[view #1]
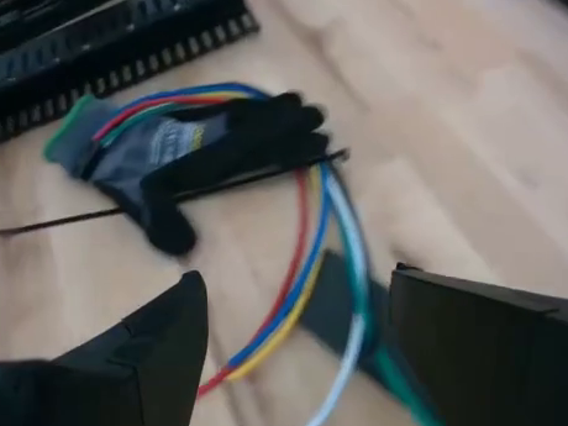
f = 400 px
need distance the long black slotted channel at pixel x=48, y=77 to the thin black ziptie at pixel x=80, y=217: 0.144 meters.
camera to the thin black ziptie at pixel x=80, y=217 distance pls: 0.313 meters.
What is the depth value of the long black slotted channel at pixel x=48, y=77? 0.352 meters.
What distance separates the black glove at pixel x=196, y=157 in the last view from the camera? 0.293 meters.
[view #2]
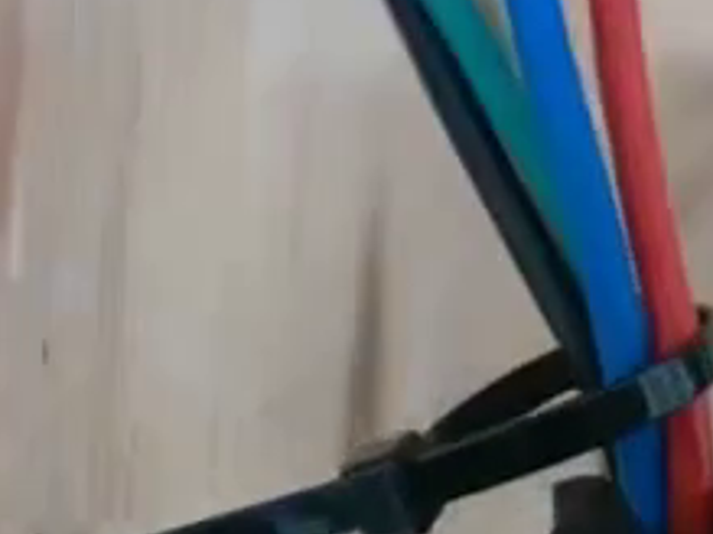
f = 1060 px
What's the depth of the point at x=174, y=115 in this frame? 0.149 meters.
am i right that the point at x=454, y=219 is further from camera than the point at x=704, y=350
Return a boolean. True
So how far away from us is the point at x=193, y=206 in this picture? 0.150 meters.
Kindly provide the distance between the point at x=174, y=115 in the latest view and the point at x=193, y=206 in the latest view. 0.012 meters.
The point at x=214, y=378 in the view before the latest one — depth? 0.240 meters.
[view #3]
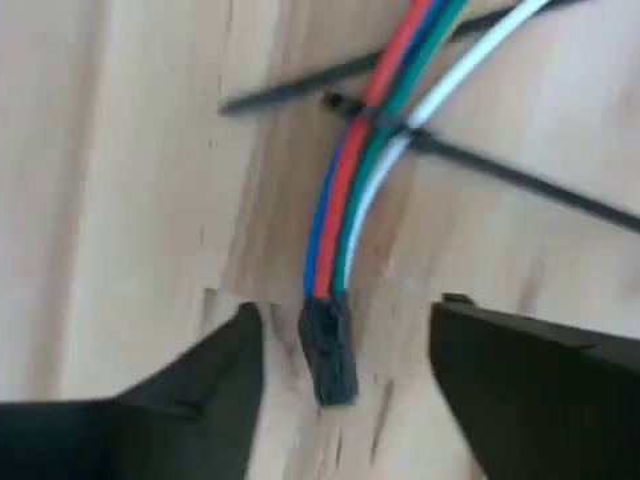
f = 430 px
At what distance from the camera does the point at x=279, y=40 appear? 0.122 meters.
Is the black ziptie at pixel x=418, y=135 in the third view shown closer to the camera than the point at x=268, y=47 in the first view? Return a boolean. True
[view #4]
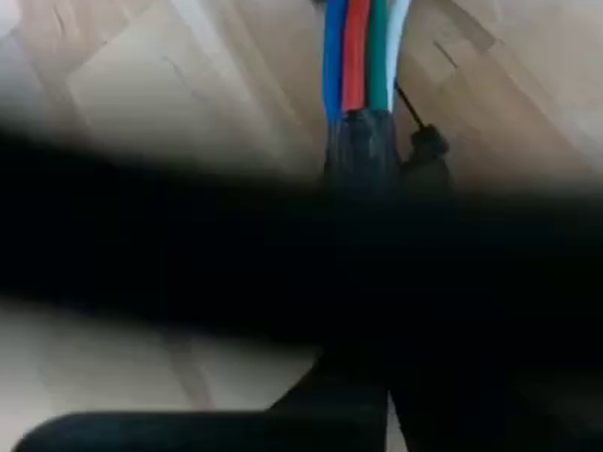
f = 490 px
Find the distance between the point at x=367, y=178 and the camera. 0.082 meters.
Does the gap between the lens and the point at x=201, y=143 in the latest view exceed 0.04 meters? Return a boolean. True
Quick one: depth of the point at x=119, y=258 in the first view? 0.290 meters.
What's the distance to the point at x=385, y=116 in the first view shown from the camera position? 0.308 meters.
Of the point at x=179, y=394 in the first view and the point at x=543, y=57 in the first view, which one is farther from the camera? The point at x=543, y=57 in the first view.
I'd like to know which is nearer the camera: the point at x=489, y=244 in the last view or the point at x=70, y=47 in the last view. The point at x=489, y=244 in the last view.
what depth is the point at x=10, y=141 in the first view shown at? 0.368 meters.
